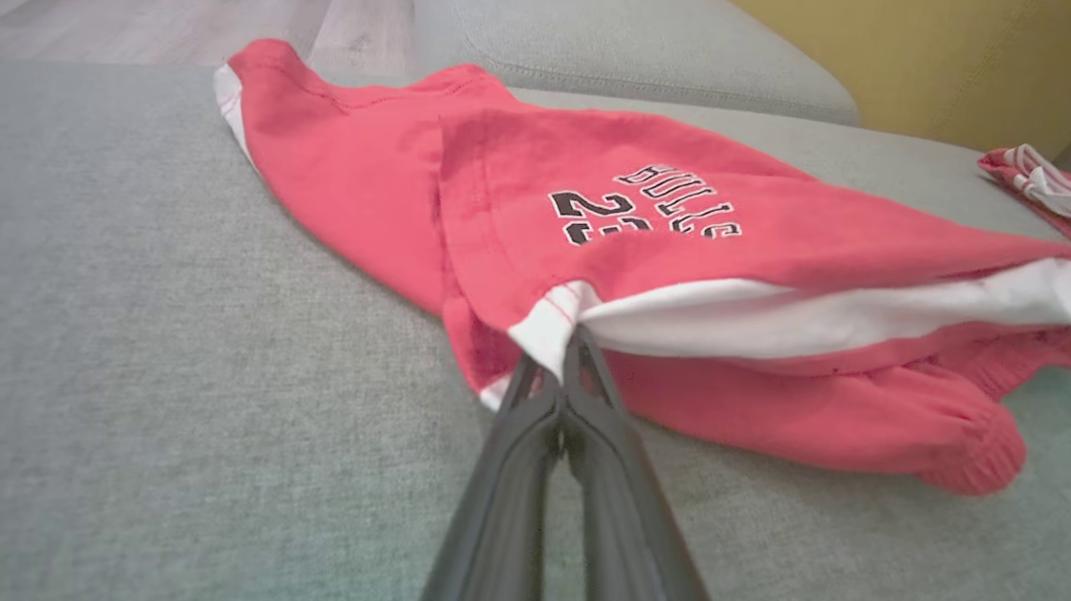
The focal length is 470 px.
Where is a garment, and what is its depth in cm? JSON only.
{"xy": [617, 253], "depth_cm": 14.2}
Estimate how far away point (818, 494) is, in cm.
13.3
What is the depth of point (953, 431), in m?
0.120
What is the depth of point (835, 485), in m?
0.135
